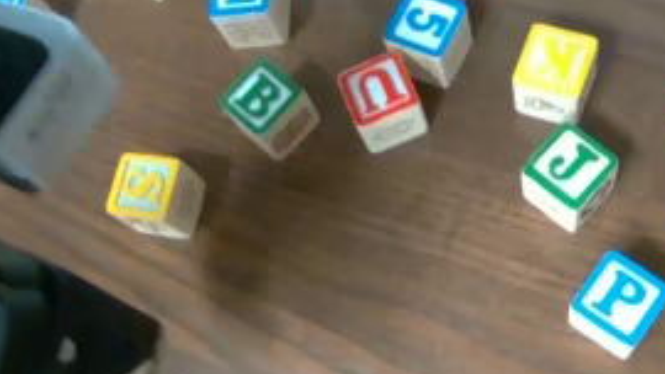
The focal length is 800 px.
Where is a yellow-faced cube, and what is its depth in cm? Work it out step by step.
Pixel: (156, 195)
Opposite edges: (114, 184), (200, 205)
Apparent size = sqrt((200 - 114)**2 + (205 - 184)**2) = 89 px
True size ~ 3.9 cm
Distance = focal length * true size / apparent size = 800 * 3.9 / 89 = 35.1 cm
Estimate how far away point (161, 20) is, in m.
0.420
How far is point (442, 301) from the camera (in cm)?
35.8
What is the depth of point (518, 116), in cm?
37.5
